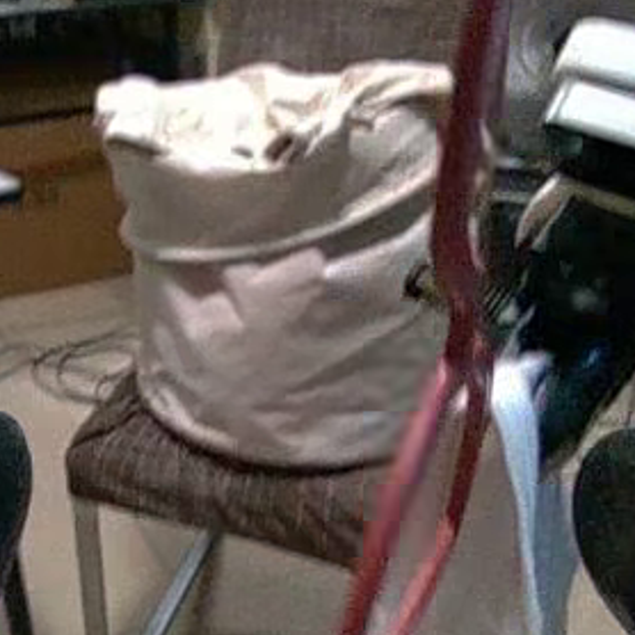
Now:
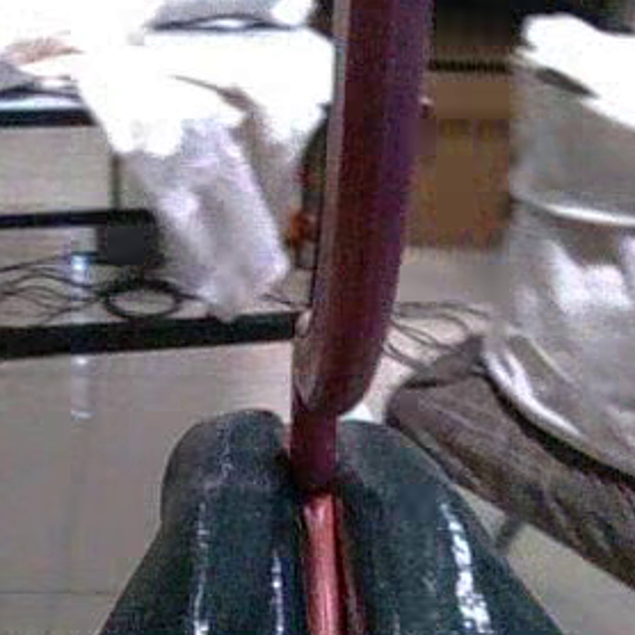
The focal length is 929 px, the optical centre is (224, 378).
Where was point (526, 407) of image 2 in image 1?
[187, 432]
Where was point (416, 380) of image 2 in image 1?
[85, 433]
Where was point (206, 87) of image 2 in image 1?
out of view
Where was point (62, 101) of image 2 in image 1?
out of view
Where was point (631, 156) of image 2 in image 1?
[209, 197]
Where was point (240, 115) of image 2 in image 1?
out of view
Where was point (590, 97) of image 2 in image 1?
[162, 152]
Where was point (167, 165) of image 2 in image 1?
out of view
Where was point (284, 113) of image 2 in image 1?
out of view
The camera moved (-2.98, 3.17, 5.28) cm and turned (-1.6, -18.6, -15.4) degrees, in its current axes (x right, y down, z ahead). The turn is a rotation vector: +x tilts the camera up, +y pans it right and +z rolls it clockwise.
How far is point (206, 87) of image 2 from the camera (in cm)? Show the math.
Match in image 1: out of view, so can't triangulate
Depth ≈ 72.7 cm
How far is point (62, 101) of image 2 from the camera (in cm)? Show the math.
Match in image 1: out of view, so can't triangulate
Depth ≈ 71.6 cm
